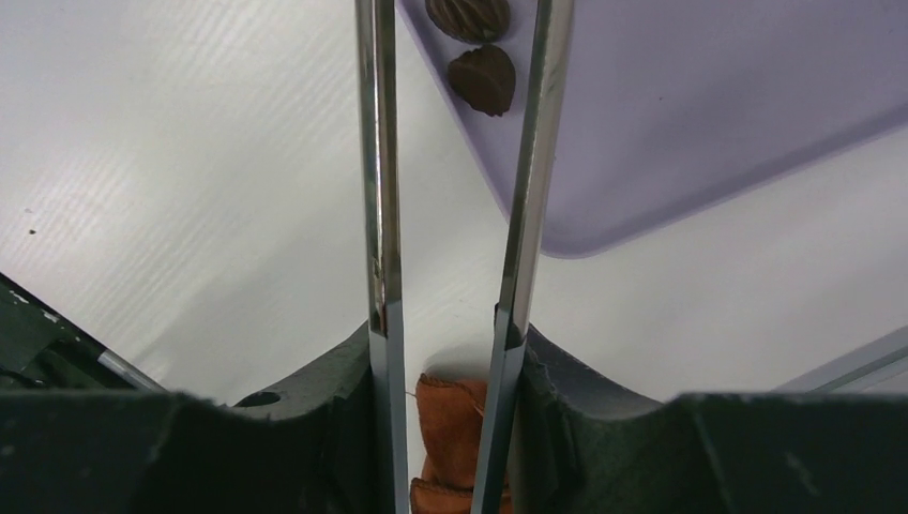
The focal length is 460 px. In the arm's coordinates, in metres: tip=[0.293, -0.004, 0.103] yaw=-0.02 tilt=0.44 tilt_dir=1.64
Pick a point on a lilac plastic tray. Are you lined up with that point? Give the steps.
Lilac plastic tray: pixel (726, 90)
Where the gripper would land: (456, 207)
Offset right in the image ≈ 0.119 m
Offset up in the image ≈ 0.058 m
Image right, in the arm's axes = (cos(yaw), sin(yaw)) = (cos(-0.02), sin(-0.02)) = (1.000, -0.020)
Image up, in the arm's axes = (-sin(yaw), cos(yaw)) = (0.020, 1.000)
Move = offset right * image right + offset up * image up = 0.119 * (1.000, -0.020) + 0.058 * (0.020, 1.000) = (0.120, 0.056) m
Target = tip + move = (0.293, -0.004) + (0.120, 0.056) = (0.413, 0.052) m
Length of the move = sqrt(0.120^2 + 0.056^2) = 0.132 m
Lined up (within 0.02 m)? 0.132 >= 0.02, so no
